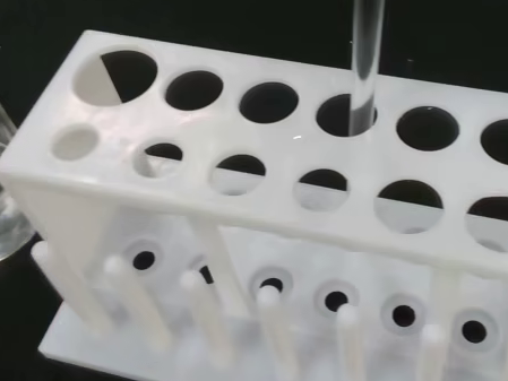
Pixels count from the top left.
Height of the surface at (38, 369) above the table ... 0.000 metres.
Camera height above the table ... 0.270 metres.
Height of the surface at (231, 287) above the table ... 0.035 metres.
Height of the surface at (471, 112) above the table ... 0.088 metres.
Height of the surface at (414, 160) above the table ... 0.089 metres.
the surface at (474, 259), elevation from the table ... 0.089 metres.
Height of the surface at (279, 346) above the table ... 0.035 metres.
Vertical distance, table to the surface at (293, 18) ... 0.000 metres.
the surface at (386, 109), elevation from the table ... 0.088 metres.
